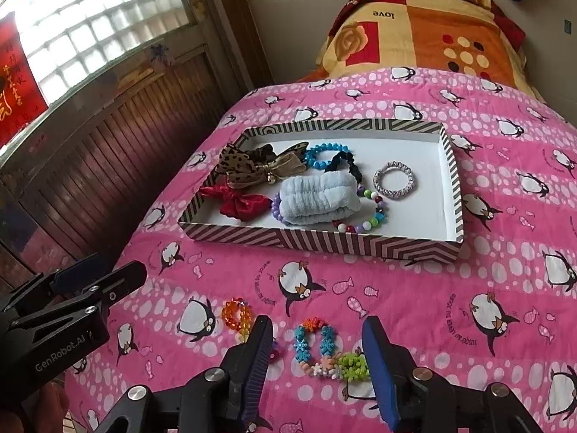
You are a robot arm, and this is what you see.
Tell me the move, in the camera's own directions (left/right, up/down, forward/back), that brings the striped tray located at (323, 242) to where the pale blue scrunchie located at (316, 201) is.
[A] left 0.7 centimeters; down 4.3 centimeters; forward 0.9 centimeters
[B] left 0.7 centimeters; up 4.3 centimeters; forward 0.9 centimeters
B
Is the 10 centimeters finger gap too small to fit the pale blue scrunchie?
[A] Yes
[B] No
B
